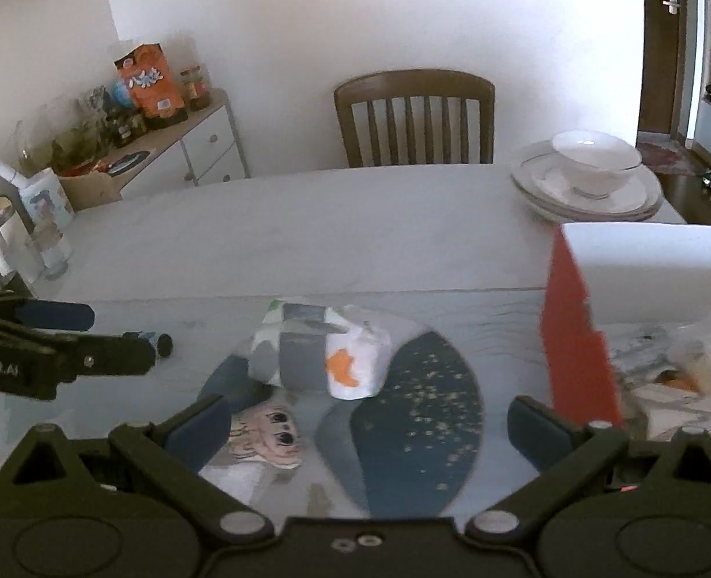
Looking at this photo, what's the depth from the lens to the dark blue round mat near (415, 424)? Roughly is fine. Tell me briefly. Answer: It's roughly 31cm from the lens.
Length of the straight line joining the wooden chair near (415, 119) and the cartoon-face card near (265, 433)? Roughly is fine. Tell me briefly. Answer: That's roughly 110cm.
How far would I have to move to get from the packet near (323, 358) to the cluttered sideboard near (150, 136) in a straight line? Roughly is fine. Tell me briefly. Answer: Roughly 105cm.
